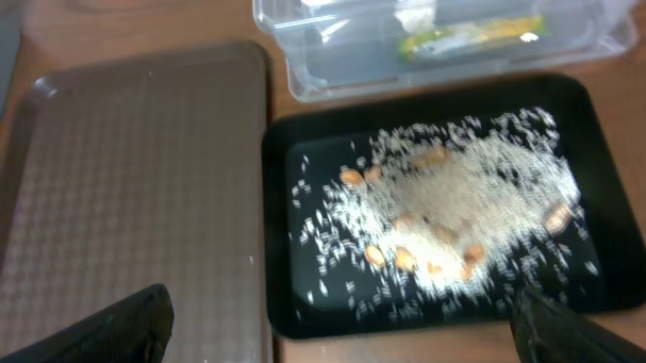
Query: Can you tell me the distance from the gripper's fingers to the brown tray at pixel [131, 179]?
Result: roughly 0.339 metres
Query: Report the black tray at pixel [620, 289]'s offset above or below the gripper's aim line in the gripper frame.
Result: 0.098 metres down
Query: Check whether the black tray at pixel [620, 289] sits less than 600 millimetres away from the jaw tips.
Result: yep
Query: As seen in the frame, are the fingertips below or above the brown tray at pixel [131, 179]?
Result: below
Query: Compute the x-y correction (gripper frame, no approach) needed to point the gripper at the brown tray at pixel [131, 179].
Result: 0.214 metres left, 0.066 metres down
